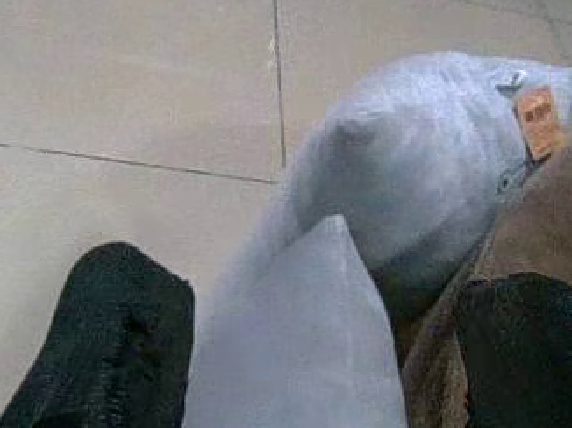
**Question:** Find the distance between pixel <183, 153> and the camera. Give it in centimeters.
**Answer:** 93.2cm.

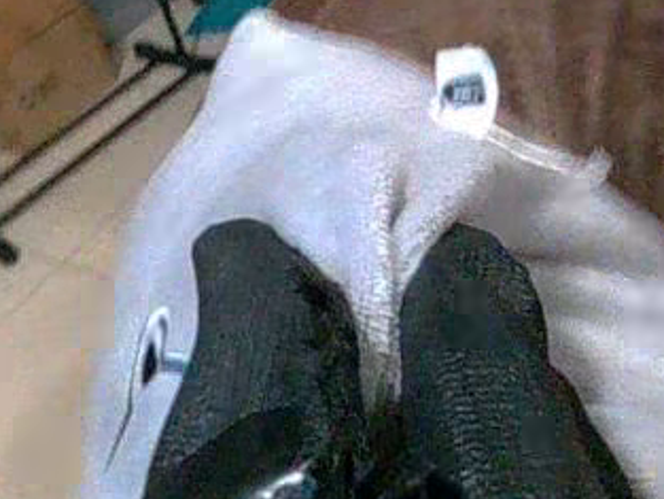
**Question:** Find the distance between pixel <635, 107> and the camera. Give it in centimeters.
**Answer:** 62.2cm.

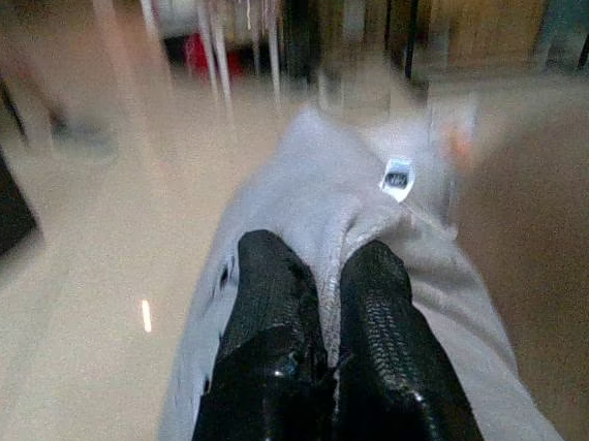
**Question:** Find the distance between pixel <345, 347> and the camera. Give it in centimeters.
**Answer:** 6.4cm.

